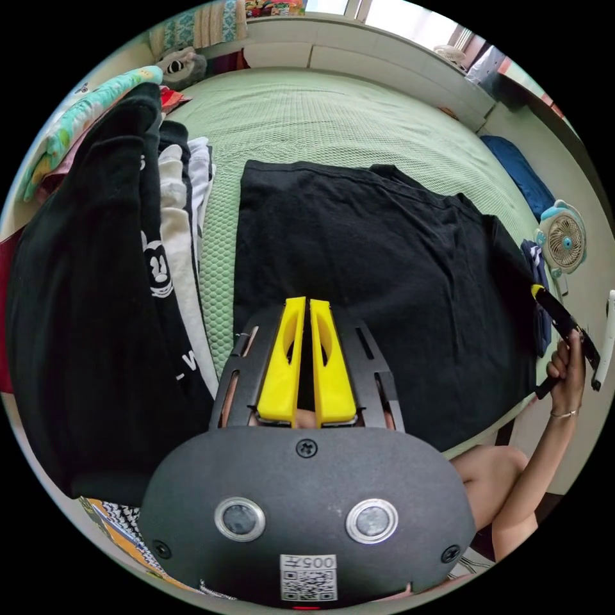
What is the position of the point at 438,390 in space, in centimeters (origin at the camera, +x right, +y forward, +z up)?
(15.2, 17.0, -9.4)

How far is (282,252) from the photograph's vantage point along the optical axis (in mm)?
171

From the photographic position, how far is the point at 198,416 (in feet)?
0.308

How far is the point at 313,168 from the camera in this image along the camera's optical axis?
19.4 cm

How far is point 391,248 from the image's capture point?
0.626 feet

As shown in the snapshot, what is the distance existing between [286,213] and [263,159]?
0.114 metres

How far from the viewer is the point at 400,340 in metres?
0.178

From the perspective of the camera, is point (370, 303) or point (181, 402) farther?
point (370, 303)

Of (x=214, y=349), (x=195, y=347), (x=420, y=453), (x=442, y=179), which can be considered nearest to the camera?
(x=420, y=453)

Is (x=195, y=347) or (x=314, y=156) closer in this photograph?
(x=195, y=347)

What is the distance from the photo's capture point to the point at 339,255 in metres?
0.180

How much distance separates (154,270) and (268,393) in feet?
0.293

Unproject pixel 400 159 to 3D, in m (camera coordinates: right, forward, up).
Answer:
(0.161, 0.228, 0.269)

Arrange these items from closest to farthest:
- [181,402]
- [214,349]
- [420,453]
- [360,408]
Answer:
[420,453] → [360,408] → [181,402] → [214,349]

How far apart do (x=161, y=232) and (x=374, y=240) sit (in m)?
0.199

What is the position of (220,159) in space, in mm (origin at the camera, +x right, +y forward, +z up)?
(-135, 193, 229)

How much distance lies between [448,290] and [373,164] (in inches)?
7.95

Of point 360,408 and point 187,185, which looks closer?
point 360,408

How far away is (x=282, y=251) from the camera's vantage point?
0.562 ft

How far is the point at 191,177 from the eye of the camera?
0.414ft

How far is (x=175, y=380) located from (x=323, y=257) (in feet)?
0.530

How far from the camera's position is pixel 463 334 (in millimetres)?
180

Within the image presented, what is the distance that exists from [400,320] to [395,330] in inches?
0.49
